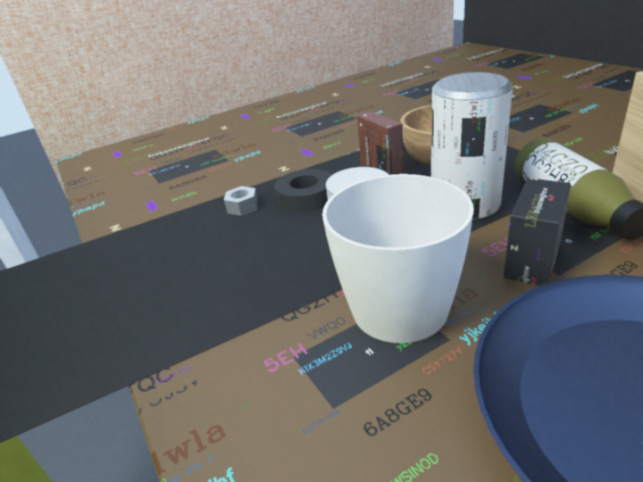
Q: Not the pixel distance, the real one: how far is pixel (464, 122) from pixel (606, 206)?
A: 133 millimeters.
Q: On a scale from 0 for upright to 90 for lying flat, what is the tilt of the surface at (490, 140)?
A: 0°.
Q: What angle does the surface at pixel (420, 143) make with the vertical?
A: 5°.
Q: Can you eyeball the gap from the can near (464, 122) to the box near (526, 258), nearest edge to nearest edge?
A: 37 millimeters.
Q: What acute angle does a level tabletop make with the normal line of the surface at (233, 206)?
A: 1°.
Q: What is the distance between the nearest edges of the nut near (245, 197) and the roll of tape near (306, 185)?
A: 22 millimeters.
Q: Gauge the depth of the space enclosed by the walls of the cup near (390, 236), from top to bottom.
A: 80 millimeters.
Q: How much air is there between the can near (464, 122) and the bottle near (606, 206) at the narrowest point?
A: 30 millimeters.
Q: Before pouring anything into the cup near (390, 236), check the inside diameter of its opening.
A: 93 millimeters.
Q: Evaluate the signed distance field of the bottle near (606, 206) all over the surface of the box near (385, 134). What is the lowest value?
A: 112 millimeters.
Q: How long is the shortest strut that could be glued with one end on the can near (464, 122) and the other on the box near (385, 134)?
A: 35 millimeters.
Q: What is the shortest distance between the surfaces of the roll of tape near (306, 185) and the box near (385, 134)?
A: 37 millimeters.
